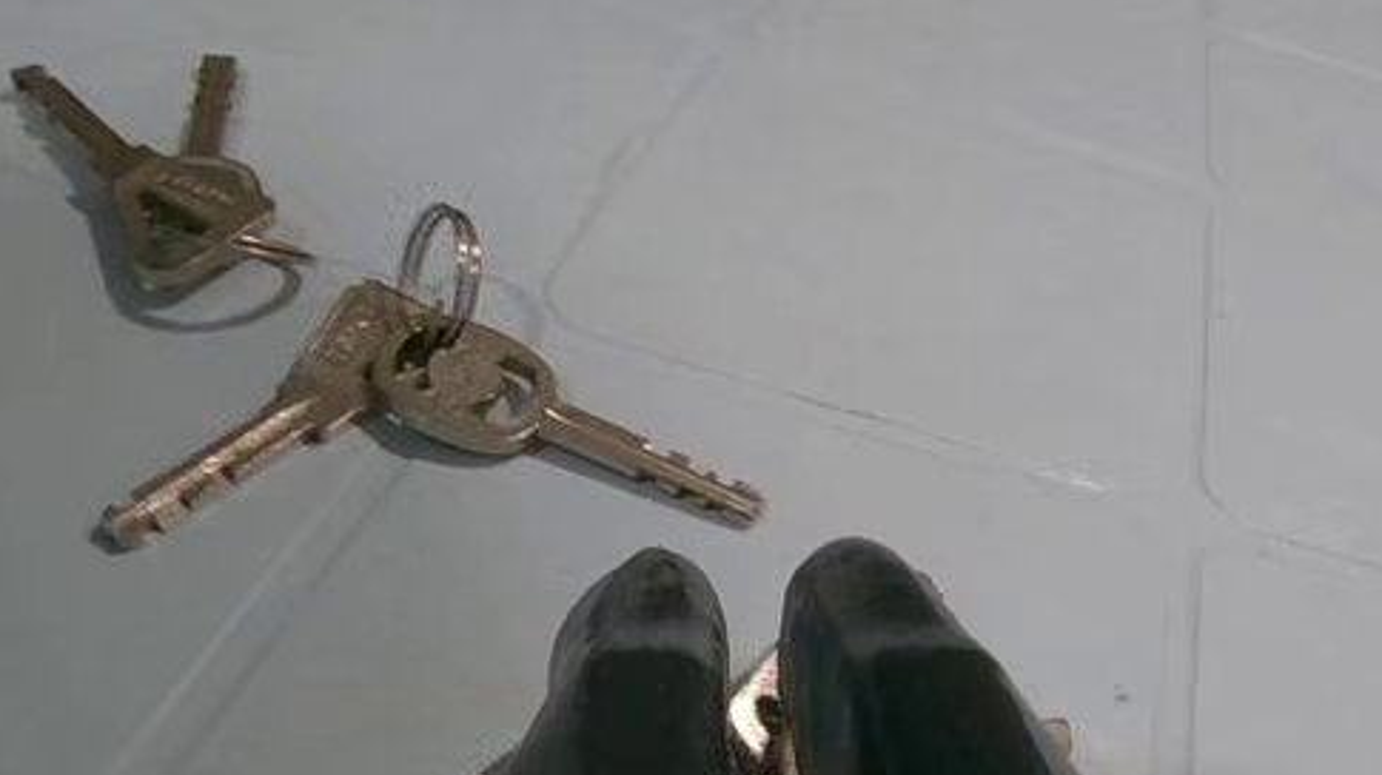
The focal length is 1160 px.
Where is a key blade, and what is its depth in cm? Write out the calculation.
Position in the image: (585, 434)
Edges: (541, 417), (762, 510)
Size in pixels = sqrt((762 - 541)**2 + (510 - 417)**2) = 240 px
Physical size ~ 3.1 cm
Depth = focal length * physical size / size in pixels = 1160 * 3.1 / 240 = 15.0 cm
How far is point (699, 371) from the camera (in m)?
0.168
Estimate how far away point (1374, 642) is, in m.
0.164
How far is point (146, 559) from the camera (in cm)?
12.8
